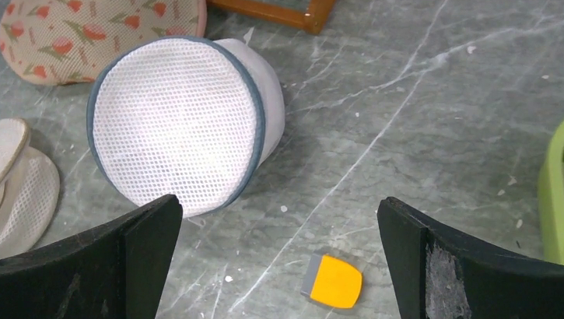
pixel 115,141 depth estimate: 31 centimeters
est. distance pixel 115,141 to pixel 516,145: 38 centimeters
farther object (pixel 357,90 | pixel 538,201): Pixel 357,90
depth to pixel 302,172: 37 centimeters
